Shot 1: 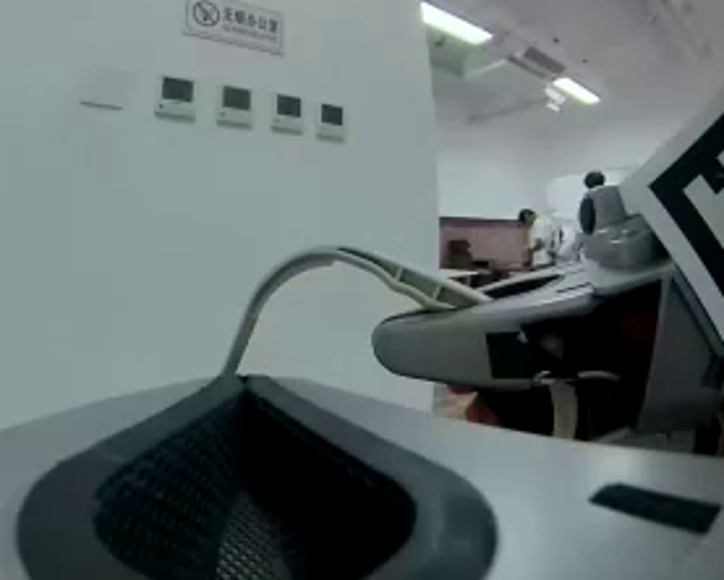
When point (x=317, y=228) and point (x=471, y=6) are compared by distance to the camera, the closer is point (x=317, y=228).
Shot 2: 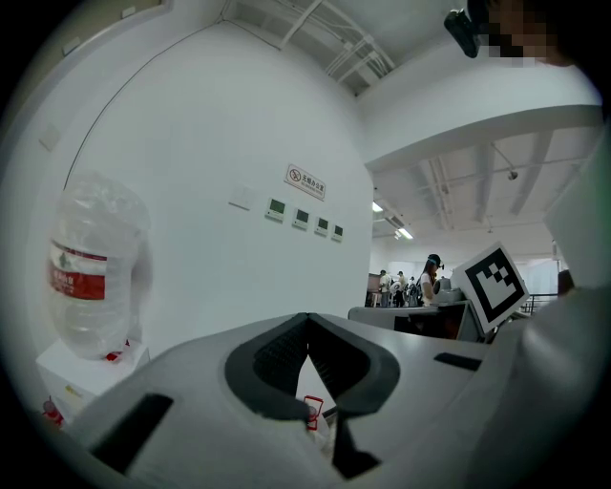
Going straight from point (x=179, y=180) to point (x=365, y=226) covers one thousand one hundred twenty millimetres.
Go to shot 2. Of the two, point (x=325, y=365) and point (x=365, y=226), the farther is point (x=365, y=226).
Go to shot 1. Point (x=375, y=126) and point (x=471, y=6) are three thousand six hundred fifty-three millimetres apart.
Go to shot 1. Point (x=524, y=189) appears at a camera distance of five thousand five hundred fourteen millimetres.
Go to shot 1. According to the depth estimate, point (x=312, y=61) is nine hundred six millimetres from the camera.
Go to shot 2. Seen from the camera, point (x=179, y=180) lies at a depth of four hundred one millimetres.
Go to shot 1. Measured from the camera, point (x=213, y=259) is seven hundred ninety-five millimetres away.
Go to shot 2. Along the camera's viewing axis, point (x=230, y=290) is four hundred ninety-six millimetres out.
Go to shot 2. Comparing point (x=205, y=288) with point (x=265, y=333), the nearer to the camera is point (x=265, y=333).
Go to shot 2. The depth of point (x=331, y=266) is eight hundred four millimetres.
